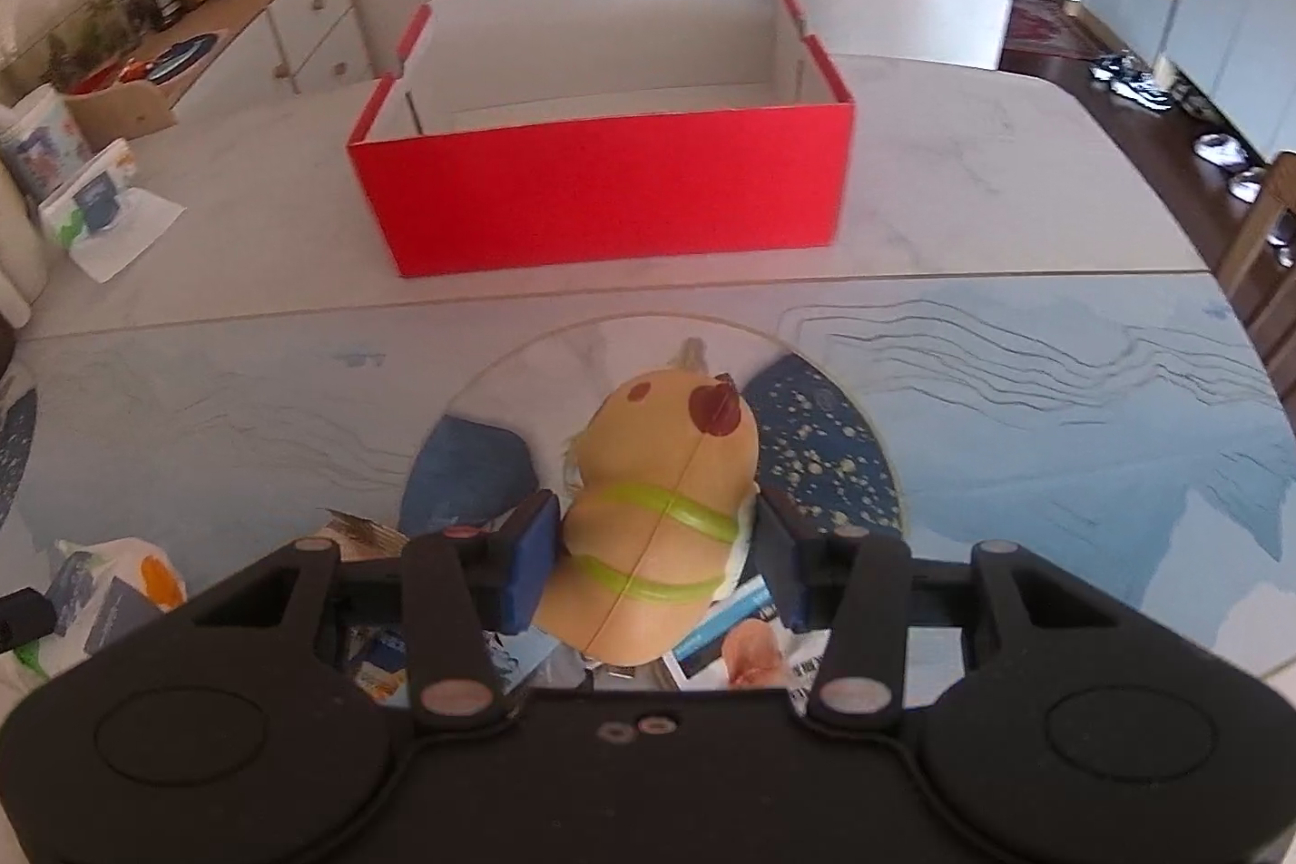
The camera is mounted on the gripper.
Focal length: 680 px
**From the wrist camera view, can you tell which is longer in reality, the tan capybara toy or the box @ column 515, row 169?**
The box

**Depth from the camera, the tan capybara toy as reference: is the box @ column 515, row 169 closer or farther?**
Farther

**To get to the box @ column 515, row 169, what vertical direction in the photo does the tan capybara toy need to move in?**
Up

